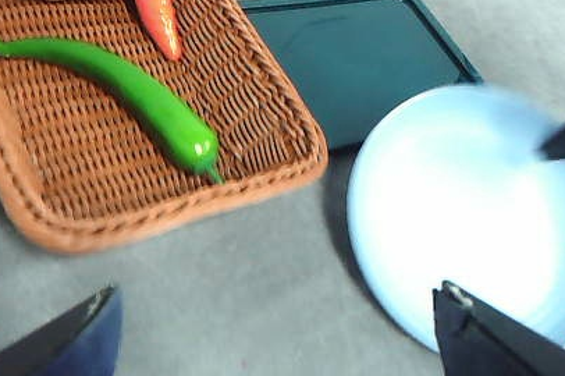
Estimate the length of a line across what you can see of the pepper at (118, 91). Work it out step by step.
True size ≈ 14.6 cm
Endpoints: (28, 37), (219, 152)
Size in the image = √((219 − 28)² + (152 − 37)²) = 223 px
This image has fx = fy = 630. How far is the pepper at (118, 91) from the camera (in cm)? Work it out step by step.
Distance = focal length × true size / size in the image = 630 × 14.6 / 223 = 41.2 cm
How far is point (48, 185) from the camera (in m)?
0.375
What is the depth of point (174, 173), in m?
0.410
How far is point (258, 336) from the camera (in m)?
0.382
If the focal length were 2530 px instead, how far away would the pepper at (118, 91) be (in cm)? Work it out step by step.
Distance = focal length × true size / size in the image = 2530 × 14.6 / 223 = 165.6 cm
